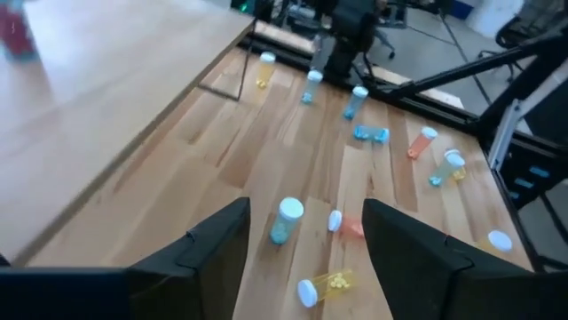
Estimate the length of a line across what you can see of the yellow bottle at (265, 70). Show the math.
Physical size ≈ 7.0 cm
Endpoints: (263, 88), (269, 52)
Apparent size = √((269 - 263)² + (88 - 52)²) = 36 px
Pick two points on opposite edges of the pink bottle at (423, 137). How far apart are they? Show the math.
Physical size ≈ 6.5 cm
Endpoints: (408, 156), (432, 128)
Apparent size = √((432 - 408)² + (156 - 128)²) = 37 px
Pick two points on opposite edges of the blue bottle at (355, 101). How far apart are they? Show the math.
Physical size ≈ 6.7 cm
Endpoints: (347, 118), (362, 87)
Apparent size = √((362 - 347)² + (118 - 87)²) = 34 px
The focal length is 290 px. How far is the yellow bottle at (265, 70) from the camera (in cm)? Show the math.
Distance from the camera = focal length × physical size / apparent size = 290 × 7.0 / 36 = 56.4 cm
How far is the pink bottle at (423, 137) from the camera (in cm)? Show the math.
Distance from the camera = focal length × physical size / apparent size = 290 × 6.5 / 37 = 50.9 cm
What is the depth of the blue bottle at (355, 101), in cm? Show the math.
Distance from the camera = focal length × physical size / apparent size = 290 × 6.7 / 34 = 57.1 cm
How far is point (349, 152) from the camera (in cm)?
50.1
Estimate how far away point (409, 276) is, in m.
0.076
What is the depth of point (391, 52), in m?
3.161
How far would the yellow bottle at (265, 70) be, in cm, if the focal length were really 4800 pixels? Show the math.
Distance from the camera = focal length × physical size / apparent size = 4800 × 7.0 / 36 = 933.3 cm
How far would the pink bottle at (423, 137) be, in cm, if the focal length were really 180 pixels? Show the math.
Distance from the camera = focal length × physical size / apparent size = 180 × 6.5 / 37 = 31.6 cm
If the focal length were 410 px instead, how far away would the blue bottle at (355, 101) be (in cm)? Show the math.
Distance from the camera = focal length × physical size / apparent size = 410 × 6.7 / 34 = 80.8 cm
